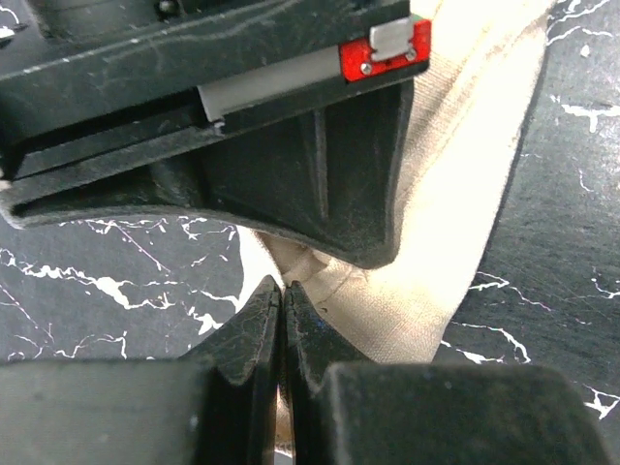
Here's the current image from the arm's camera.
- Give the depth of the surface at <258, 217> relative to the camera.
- 4.8 inches
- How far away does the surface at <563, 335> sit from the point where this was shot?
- 6.0 inches
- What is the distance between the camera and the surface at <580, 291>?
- 5.8 inches
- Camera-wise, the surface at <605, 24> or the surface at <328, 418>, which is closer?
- the surface at <328, 418>
